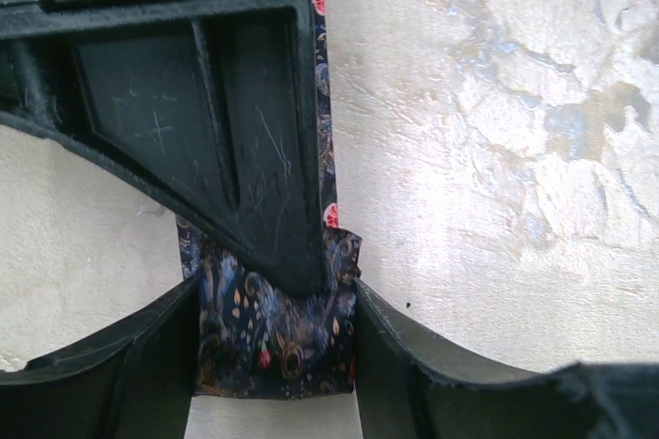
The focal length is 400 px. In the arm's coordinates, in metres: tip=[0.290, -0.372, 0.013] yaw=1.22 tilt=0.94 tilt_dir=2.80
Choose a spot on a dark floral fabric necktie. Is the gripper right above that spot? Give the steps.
Dark floral fabric necktie: at (286, 358)
Spot straight below the gripper: (275, 286)
Error right in the picture: about 0.005 m
Error up in the picture: about -0.019 m
Picture right, in the arm's axes = (cos(yaw), sin(yaw)) = (cos(1.22), sin(1.22)) = (0.344, 0.939)
Picture up, in the arm's axes = (-sin(yaw), cos(yaw)) = (-0.939, 0.344)
Move = error right * picture right + error up * picture up = 0.005 * (0.344, 0.939) + (-0.019) * (-0.939, 0.344) = (0.020, -0.002) m
Goal = tip + move = (0.290, -0.372) + (0.020, -0.002) = (0.310, -0.374) m
Distance to move = sqrt(0.020^2 + (-0.002)^2) = 0.02010 m
Lined up (within 0.02 m)? 0.02010 >= 0.02, so no
